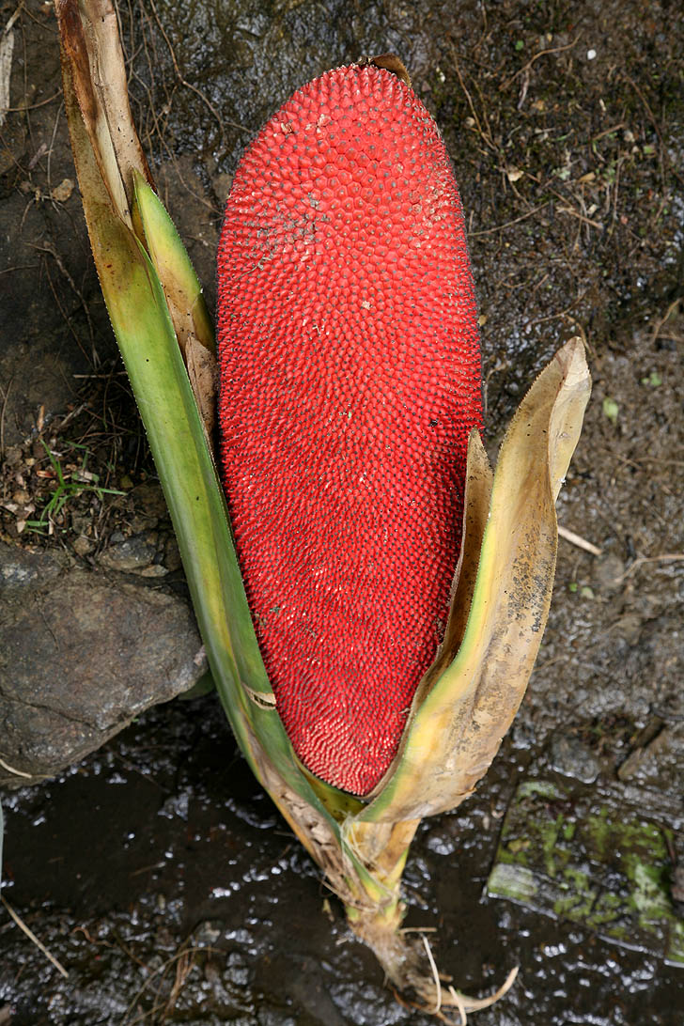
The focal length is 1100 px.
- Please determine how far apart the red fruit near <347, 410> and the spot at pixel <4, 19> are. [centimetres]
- I get 42.9 centimetres.
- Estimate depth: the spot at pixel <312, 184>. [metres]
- About 0.556 metres.
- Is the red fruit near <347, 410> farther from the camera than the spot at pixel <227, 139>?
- No
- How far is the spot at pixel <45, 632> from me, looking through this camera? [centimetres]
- It's 82.3 centimetres away.
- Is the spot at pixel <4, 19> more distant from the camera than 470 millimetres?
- Yes
